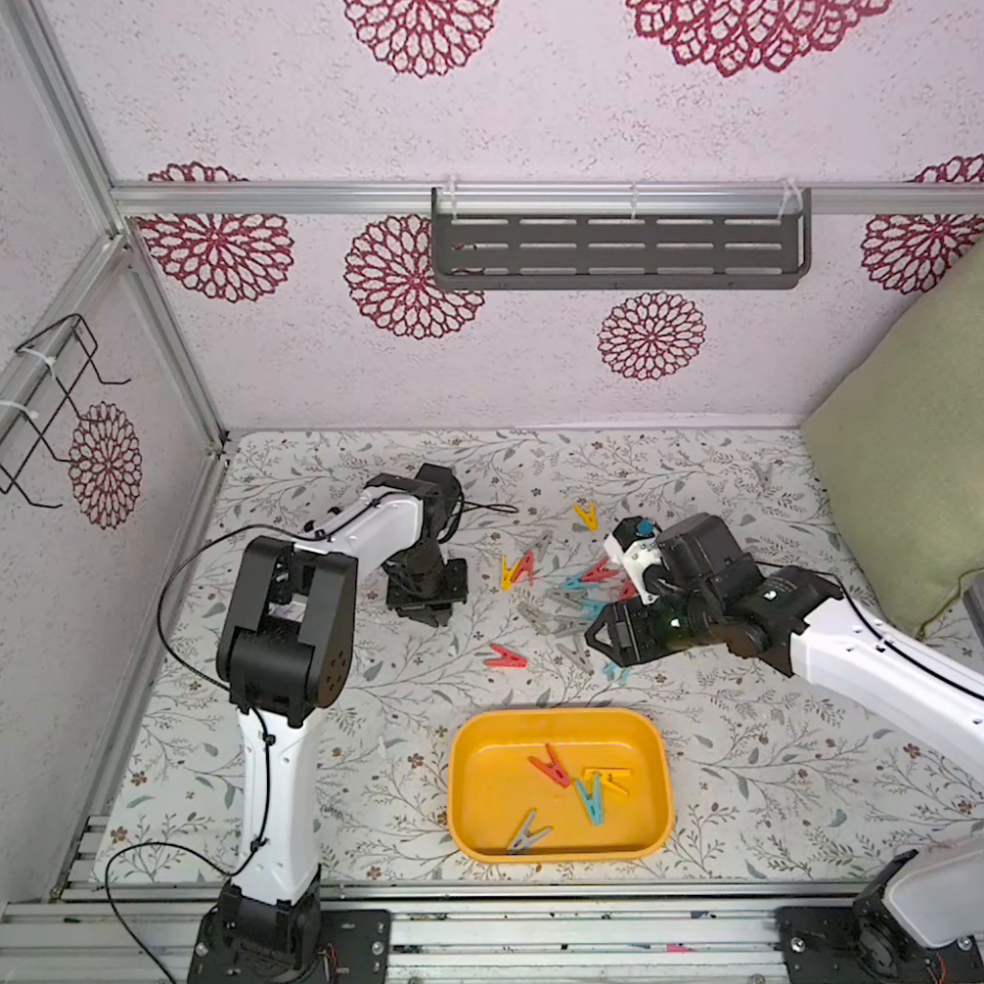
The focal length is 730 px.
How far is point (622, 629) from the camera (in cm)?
74.4
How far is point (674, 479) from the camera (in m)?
1.185
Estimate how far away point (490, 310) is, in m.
1.106
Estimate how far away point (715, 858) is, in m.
0.817
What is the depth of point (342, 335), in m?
1.139
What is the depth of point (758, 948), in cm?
76.9
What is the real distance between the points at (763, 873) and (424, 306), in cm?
87.4
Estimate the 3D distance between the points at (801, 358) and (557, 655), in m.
0.628
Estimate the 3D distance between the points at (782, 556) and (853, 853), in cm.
41.4
